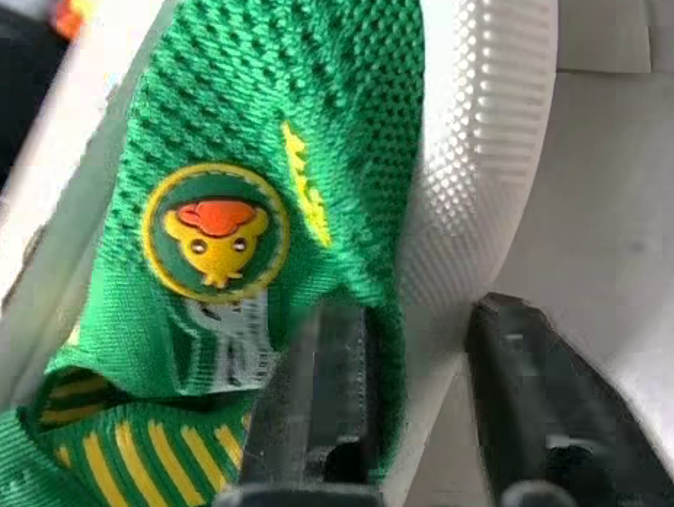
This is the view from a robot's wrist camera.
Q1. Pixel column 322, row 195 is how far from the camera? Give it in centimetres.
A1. 9.4 centimetres

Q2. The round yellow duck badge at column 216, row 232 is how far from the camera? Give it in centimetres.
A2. 10.7 centimetres

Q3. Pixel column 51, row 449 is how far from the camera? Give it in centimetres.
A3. 11.9 centimetres

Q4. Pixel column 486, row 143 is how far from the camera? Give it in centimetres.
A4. 8.9 centimetres

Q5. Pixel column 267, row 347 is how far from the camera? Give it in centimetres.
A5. 11.6 centimetres

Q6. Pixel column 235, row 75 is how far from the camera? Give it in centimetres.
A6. 9.7 centimetres

